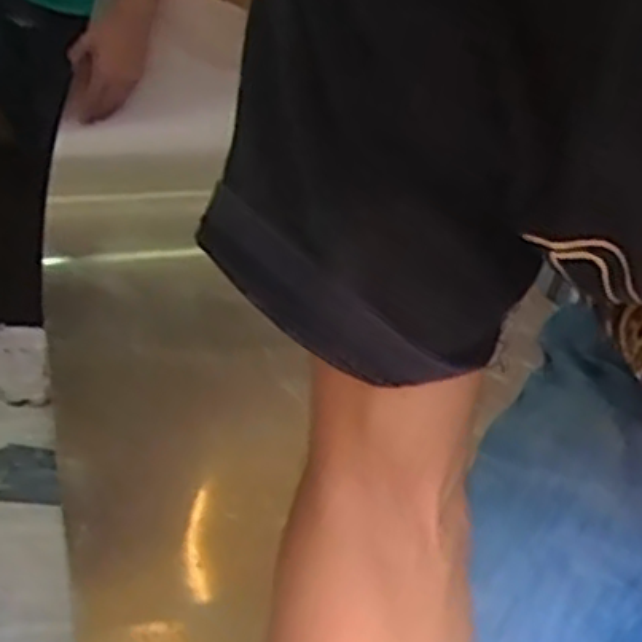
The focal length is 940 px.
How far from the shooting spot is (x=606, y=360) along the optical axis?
493 mm

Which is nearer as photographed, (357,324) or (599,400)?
(357,324)

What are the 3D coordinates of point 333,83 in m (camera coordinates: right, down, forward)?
(0.003, -0.066, 0.266)

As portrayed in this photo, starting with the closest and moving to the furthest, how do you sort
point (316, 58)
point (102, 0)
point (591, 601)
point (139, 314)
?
point (316, 58) → point (591, 601) → point (139, 314) → point (102, 0)

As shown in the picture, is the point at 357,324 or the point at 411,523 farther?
the point at 411,523

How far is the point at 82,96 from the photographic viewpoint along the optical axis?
160.5 centimetres

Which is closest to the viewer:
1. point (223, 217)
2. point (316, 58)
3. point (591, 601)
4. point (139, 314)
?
point (316, 58)

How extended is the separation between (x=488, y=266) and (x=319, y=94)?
0.226 ft

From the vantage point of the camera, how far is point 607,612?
424 mm

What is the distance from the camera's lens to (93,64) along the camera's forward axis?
1.598 meters

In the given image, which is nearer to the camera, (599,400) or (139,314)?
(599,400)

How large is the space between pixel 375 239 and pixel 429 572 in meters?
0.128

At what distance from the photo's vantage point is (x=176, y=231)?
1527 millimetres

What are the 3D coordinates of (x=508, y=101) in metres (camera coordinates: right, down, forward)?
(0.047, -0.055, 0.245)

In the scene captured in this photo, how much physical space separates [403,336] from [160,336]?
40.61 inches

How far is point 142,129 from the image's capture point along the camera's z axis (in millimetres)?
1598

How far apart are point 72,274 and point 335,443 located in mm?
1168

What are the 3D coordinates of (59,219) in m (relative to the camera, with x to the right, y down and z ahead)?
(-0.418, -0.164, 1.494)

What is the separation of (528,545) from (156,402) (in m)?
0.783

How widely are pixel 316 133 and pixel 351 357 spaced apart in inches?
2.61

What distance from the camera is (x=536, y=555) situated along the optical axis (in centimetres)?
42.4

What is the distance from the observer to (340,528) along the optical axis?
329 millimetres

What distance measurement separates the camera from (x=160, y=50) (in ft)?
5.348
